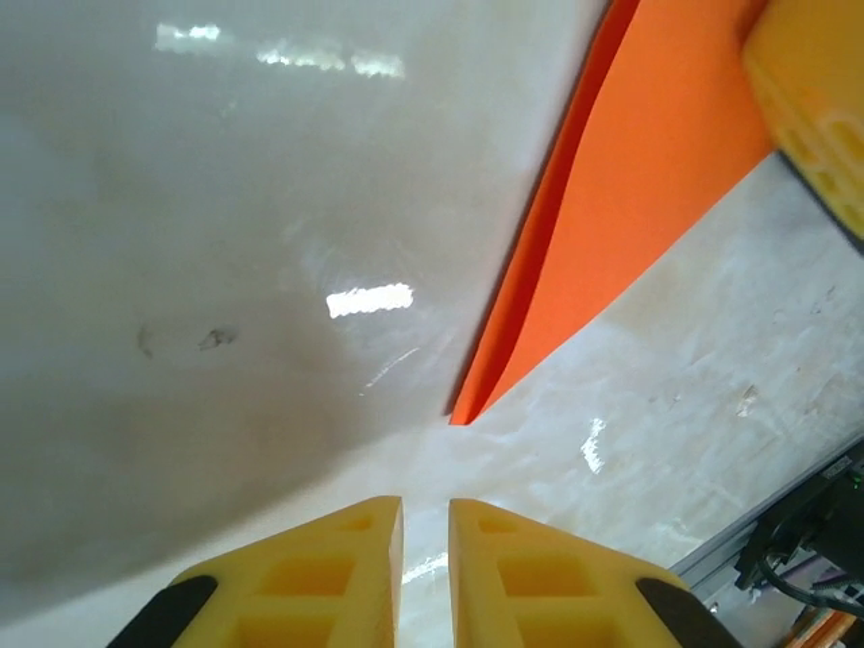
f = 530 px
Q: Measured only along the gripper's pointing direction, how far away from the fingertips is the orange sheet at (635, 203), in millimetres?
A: 45 mm along the approach axis.
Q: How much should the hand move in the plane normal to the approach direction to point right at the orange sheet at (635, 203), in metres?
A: The gripper should go 0.044 m right and 0.046 m up.
